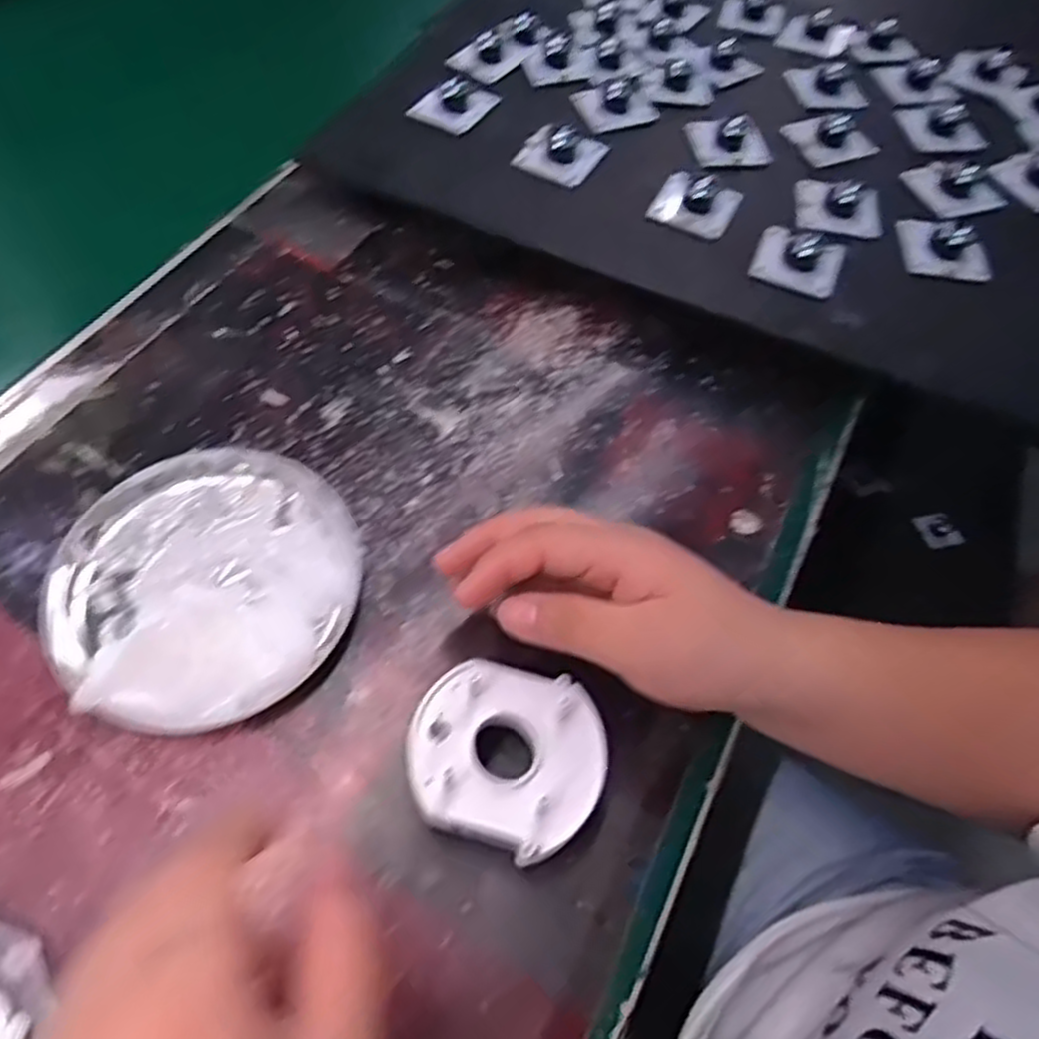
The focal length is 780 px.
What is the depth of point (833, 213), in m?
0.451
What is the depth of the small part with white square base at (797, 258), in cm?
43.7
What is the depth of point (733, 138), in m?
0.483
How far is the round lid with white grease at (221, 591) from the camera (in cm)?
33.6
